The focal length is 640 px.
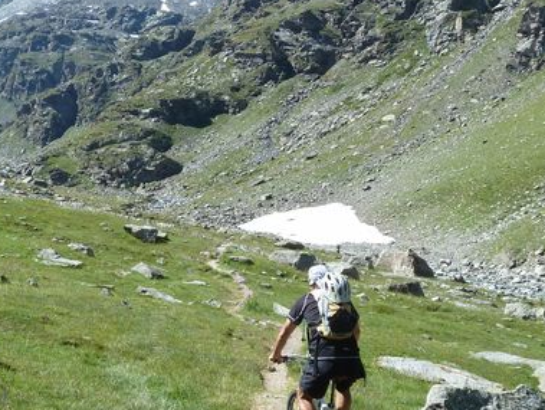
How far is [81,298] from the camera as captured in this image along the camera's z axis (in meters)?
28.8

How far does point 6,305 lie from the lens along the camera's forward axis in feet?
76.6

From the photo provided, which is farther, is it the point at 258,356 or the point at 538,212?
the point at 538,212

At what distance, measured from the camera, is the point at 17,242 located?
147 ft

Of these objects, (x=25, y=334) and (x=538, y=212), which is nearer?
(x=25, y=334)

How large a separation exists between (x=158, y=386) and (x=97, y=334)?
6132 mm

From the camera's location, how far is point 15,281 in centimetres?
3068

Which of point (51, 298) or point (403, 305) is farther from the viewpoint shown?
point (403, 305)

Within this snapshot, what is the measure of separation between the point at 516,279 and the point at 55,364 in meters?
60.2

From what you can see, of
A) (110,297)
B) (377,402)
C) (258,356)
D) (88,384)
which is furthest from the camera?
(110,297)

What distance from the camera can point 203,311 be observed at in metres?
32.7

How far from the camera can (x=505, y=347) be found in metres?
35.7

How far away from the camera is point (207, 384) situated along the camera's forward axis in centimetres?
1839

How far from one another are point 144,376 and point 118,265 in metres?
28.3

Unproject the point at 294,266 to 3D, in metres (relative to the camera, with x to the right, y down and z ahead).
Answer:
(1.99, 5.91, 60.32)

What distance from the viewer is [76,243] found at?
1946 inches

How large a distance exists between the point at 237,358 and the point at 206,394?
545 cm

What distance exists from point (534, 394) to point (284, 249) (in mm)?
57721

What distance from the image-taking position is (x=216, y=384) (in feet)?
61.0

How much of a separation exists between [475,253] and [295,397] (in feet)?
233

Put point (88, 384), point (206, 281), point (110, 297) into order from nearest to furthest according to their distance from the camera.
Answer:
1. point (88, 384)
2. point (110, 297)
3. point (206, 281)

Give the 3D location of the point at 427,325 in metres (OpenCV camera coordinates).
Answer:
(9.44, 7.40, 38.97)

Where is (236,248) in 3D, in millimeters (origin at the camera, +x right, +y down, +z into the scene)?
(-3984, 4758, 69201)
